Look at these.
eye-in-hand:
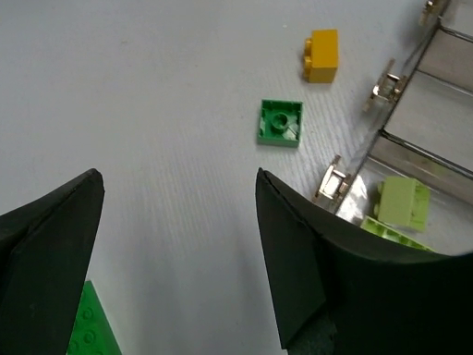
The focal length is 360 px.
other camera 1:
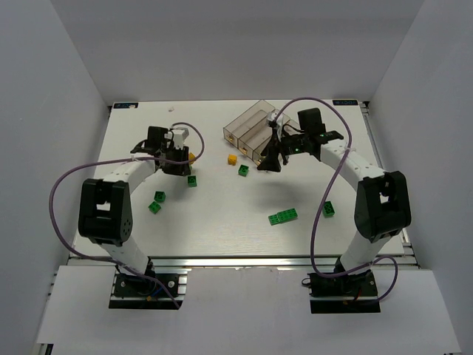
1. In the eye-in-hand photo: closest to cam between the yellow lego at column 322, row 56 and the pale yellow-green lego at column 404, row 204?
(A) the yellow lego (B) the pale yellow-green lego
B
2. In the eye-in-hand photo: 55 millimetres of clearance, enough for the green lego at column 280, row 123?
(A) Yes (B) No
A
